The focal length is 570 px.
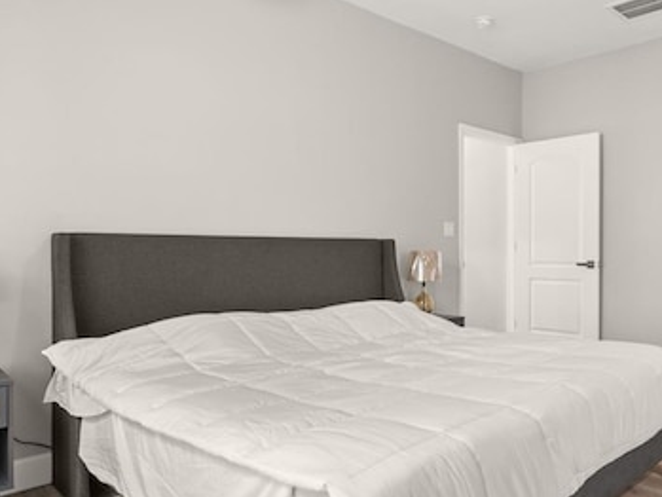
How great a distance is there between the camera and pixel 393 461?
51.8 inches

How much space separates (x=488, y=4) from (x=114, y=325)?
319 centimetres

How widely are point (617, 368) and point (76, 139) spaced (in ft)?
8.94

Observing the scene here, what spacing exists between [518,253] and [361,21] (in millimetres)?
2594

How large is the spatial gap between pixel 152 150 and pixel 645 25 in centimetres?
371

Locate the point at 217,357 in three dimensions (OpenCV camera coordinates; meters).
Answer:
(-0.47, 0.48, 2.58)

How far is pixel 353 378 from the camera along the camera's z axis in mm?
2233

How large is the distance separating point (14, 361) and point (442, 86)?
141 inches

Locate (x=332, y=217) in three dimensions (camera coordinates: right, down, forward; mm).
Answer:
(35, -214, 4059)

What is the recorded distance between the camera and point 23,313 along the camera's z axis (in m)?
2.93

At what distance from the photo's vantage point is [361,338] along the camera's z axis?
3.16 meters

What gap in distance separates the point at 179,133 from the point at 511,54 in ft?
10.3

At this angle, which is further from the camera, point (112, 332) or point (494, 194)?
point (494, 194)

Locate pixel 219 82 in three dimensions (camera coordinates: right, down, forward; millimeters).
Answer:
(-624, -962, 3524)

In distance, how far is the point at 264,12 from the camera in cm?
372

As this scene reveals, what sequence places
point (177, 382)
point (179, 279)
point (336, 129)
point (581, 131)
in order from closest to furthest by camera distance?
point (177, 382), point (179, 279), point (336, 129), point (581, 131)

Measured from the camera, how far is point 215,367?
8.19 ft

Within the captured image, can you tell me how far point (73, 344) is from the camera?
8.73ft

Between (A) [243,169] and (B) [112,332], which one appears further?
(A) [243,169]

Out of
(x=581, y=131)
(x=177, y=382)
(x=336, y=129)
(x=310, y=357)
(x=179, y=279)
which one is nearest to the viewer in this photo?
(x=177, y=382)

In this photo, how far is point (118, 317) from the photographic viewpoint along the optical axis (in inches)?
120

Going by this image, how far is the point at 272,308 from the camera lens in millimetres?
3573

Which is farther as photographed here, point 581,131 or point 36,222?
point 581,131
